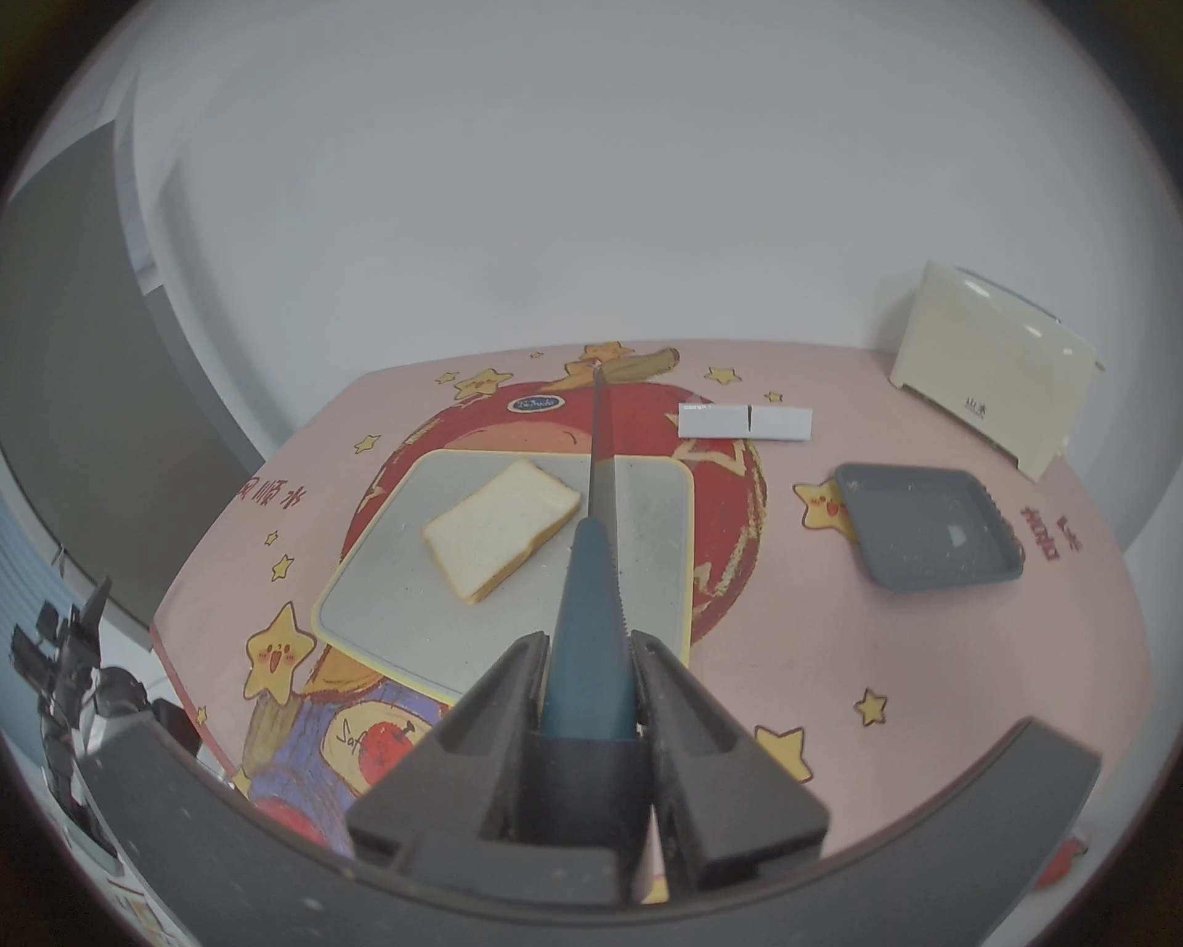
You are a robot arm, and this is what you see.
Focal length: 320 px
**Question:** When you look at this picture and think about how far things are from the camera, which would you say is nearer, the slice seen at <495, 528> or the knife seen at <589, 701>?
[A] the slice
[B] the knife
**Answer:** [B]

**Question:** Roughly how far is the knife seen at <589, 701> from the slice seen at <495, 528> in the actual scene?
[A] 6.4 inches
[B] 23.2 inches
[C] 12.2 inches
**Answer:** [A]

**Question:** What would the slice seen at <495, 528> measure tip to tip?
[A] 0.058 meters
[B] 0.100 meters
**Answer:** [B]

